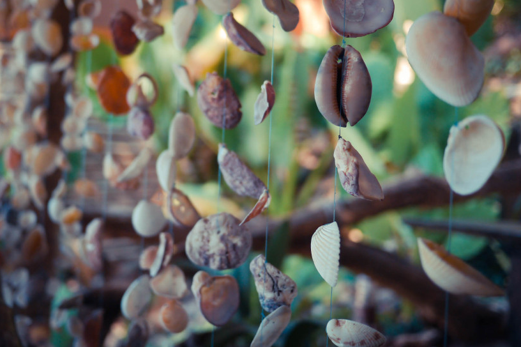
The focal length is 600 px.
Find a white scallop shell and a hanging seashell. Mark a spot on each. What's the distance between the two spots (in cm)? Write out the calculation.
White scallop shell: at (472, 154), depth: about 33.1 cm
Hanging seashell: at (445, 59), depth: about 31.1 cm
Offset across the image: about 5.5 cm
Depth offset = 33.1 - 31.1 = 2.0 cm
Total distance = sqrt(offset across the image^2 + depth offset^2) = sqrt(5.5^2 + 2.0^2) = 5.9 cm
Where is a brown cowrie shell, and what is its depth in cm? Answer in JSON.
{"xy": [343, 86], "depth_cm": 30.6}
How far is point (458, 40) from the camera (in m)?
0.310
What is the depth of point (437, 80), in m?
0.312
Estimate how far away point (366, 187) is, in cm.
31.0
